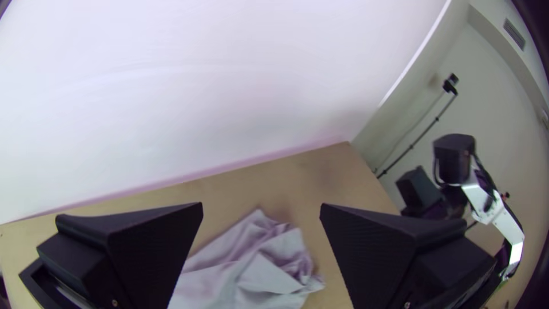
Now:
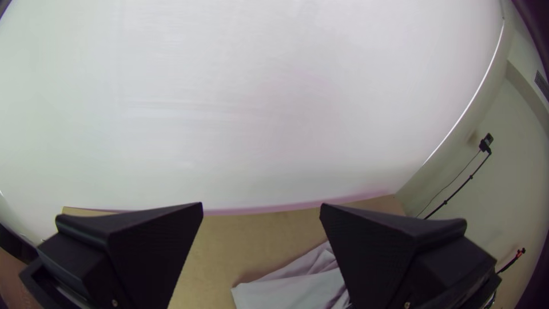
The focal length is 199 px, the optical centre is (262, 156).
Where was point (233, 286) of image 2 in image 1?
hidden
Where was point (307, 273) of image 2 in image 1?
[228, 260]
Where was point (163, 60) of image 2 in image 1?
out of view
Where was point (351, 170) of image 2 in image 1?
[273, 113]
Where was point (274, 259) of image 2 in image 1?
hidden
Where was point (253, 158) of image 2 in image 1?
[114, 117]
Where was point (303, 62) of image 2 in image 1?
out of view
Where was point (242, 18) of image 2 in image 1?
out of view
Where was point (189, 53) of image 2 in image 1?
out of view
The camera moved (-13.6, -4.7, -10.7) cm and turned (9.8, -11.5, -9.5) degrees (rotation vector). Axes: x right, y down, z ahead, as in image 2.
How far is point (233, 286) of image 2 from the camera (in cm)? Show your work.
In image 1: hidden, so can't triangulate
Estimated depth ≈ 34.9 cm
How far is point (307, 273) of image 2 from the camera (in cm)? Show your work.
In image 1: (228, 260)
Lens distortion: too large to triangulate
Estimated depth ≈ 40.4 cm
